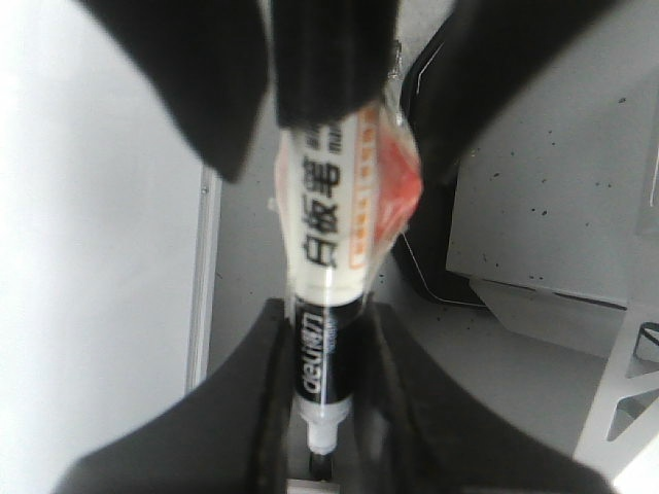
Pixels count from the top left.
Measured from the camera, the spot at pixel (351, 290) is 4 inches away.
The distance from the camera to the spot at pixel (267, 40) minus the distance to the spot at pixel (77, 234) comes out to -8 inches.
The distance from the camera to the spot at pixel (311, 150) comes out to 3 inches.
